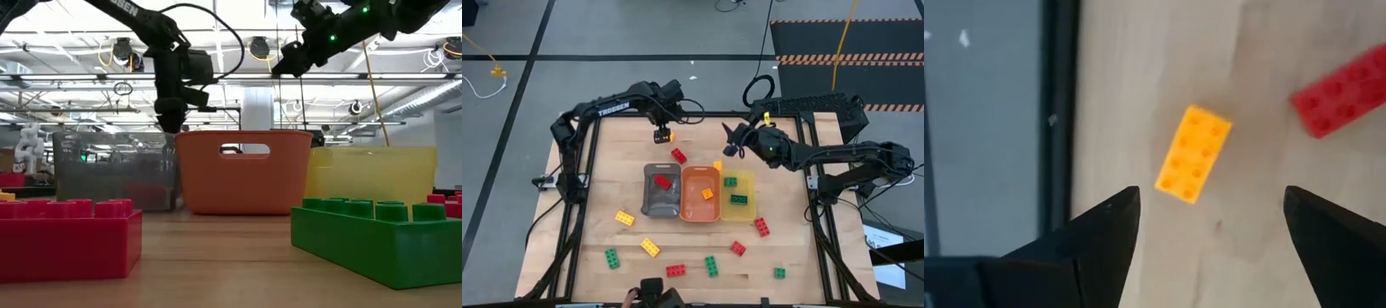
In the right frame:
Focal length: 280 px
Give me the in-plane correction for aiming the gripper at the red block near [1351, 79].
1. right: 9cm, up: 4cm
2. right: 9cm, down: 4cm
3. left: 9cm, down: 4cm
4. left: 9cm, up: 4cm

1

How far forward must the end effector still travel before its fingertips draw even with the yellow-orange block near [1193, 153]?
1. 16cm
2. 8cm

2

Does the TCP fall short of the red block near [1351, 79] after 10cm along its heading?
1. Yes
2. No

2

